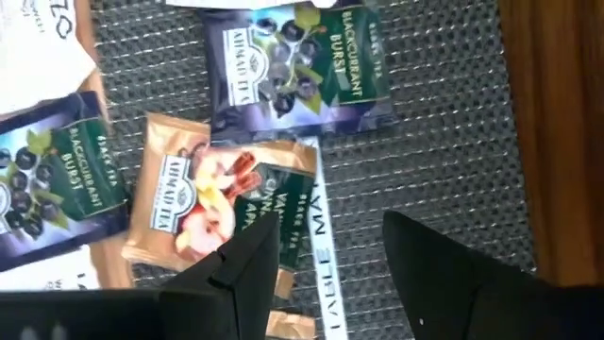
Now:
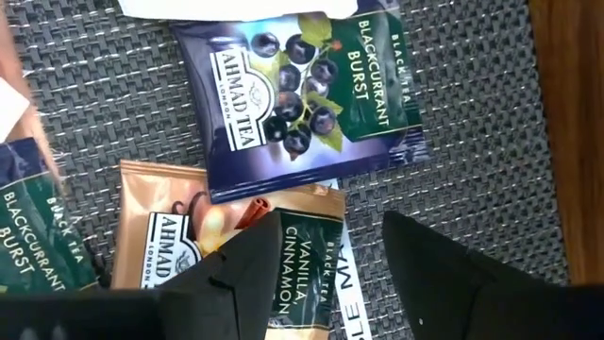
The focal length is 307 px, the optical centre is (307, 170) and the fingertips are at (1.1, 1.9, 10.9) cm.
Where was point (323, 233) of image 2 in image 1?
[299, 186]
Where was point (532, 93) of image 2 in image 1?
[500, 77]
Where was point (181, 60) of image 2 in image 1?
[204, 38]
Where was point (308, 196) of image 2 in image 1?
[288, 153]
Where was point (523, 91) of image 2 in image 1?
[491, 74]
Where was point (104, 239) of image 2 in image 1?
[133, 171]
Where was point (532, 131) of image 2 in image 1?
[499, 111]
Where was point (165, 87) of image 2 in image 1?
[190, 58]
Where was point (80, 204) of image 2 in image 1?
[120, 142]
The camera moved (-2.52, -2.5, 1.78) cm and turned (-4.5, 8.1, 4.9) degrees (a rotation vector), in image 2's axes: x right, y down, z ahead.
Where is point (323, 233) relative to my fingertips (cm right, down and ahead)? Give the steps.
Same point in image 1: (299, 186)
Lens distortion: small
Corrected for the turn = (299, 186) rotated by (4.5, -8.1, -4.9) degrees = (256, 164)
Parallax in y = 164 − 233 = -69 px
Pixels from centre = 164 − 170 = -6 px
Depth = (focal length × move down − pixels from centre × move ahead) ÷ parallax = (307 × (-2.5) − (-6) × 1.78) ÷ (-69) = (-767.5 − (-10.68)) ÷ (-69) = -756.82 ÷ (-69) = 11.0 cm
Right of the camera = (x − centre x) × depth ÷ focal length = (323 − 307) × 11.0 ÷ 307 = 0.6 cm
Down from the camera = (y − centre y) × depth ÷ focal length = (233 − 170) × 11.0 ÷ 307 = 2.3 cm
Offset = (right, down, depth) − fingertips = (0.6, 2.3, 11.0) − (1.1, 1.9, 10.9) = (-0.5, 0.4, 0.1) cm
If I closed now, would that point be between the fingertips? yes
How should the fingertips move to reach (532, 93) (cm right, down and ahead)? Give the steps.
Same point in image 1: (500, 77)
Lens distortion: small
Corrected for the turn = (500, 77) rotated by (4.5, -8.1, -4.9) degrees = (439, 44)
Parallax in x = 439 − 532 = -93 px
Pixels from centre = 439 − 307 = 132 px
Depth = (focal length × move right − pixels from centre × move ahead) ÷ parallax = (307 × (-2.52) − 132 × 1.78) ÷ (-93) = (-773.64 − 234.96) ÷ (-93) = -1008.6 ÷ (-93) = 10.8 cm
Right of the camera = (x − centre x) × depth ÷ focal length = (532 − 307) × 10.8 ÷ 307 = 7.9 cm
Down from the camera = (y − centre y) × depth ÷ focal length = (93 − 170) × 10.8 ÷ 307 = -2.7 cm
Offset = (right, down, depth) − fingertips = (7.9, -2.7, 10.8) − (1.1, 1.9, 10.9) = (6.8, -4.6, -0.1) cm
If I closed now, would that point be between the fingertips? no
